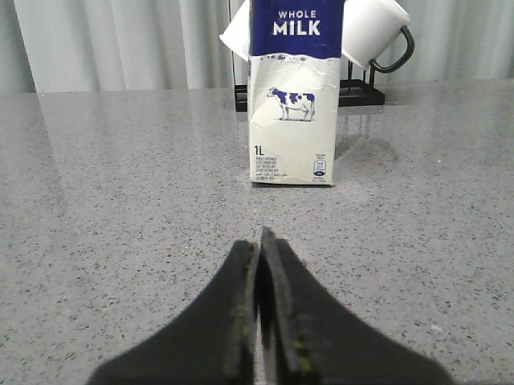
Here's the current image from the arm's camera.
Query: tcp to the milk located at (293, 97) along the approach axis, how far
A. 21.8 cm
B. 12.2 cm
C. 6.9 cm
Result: A
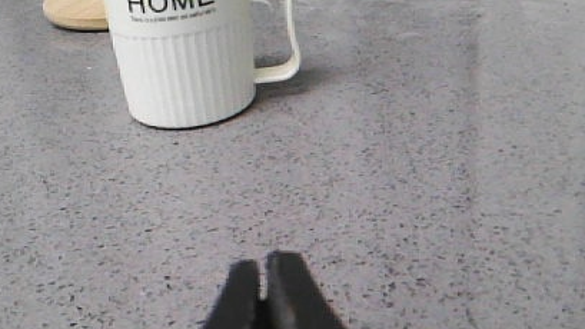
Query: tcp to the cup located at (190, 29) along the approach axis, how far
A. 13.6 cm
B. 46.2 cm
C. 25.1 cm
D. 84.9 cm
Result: C
